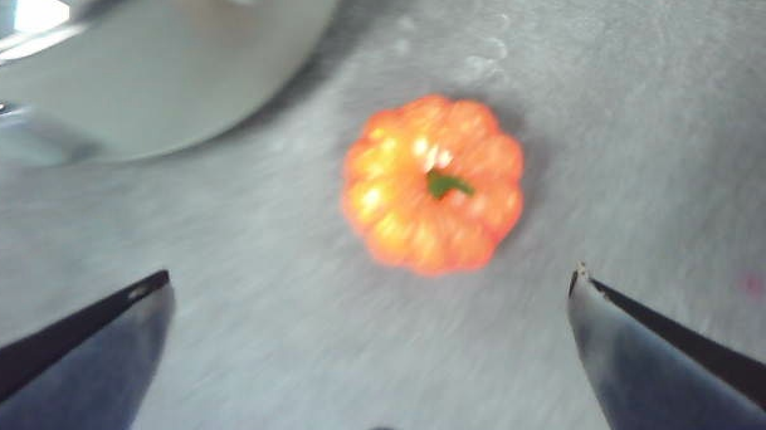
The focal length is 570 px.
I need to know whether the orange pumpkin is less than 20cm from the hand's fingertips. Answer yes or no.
Yes
